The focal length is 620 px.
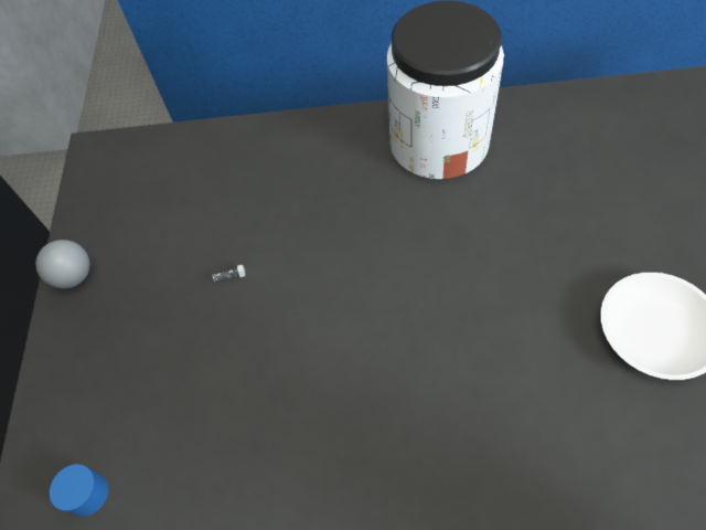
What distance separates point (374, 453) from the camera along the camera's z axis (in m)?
0.43

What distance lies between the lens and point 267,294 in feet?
1.65

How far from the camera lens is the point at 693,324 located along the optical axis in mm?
458

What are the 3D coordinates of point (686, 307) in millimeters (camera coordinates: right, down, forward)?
(248, 32, 463)

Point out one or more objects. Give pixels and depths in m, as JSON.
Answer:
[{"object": "jar", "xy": [442, 87], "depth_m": 0.459}, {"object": "bowl", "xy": [658, 325], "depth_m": 0.460}, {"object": "ball", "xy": [62, 264], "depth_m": 0.490}, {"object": "cylinder", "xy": [78, 490], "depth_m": 0.411}]

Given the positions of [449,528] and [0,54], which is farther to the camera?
[0,54]

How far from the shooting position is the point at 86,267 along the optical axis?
507 millimetres

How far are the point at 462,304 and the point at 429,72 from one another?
0.577 feet

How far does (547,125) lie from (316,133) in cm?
21.4

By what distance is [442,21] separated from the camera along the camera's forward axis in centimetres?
47.3

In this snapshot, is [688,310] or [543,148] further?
[543,148]

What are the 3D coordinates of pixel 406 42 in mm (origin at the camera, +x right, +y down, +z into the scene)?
(40, -166, 464)

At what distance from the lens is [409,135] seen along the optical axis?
51.0 cm

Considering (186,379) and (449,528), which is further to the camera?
(186,379)

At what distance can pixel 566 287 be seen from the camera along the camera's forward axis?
486 mm

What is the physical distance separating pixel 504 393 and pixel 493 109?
0.742 ft

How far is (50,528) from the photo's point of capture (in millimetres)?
422

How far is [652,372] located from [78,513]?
401mm
